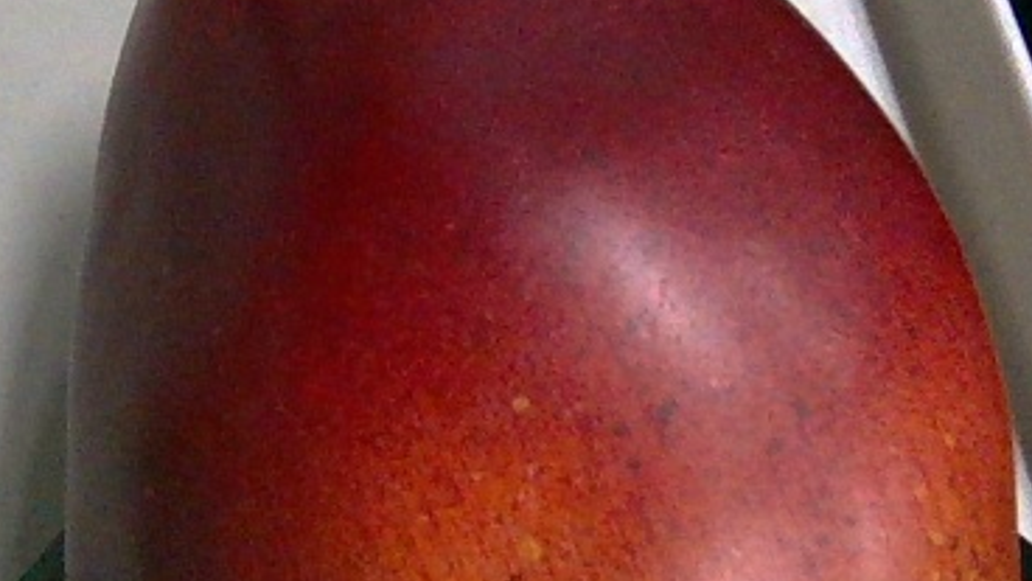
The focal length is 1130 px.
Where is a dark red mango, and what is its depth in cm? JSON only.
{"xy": [545, 486], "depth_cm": 5.8}
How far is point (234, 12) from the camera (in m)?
0.072
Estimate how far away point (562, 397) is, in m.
0.059
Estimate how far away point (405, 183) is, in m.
0.062
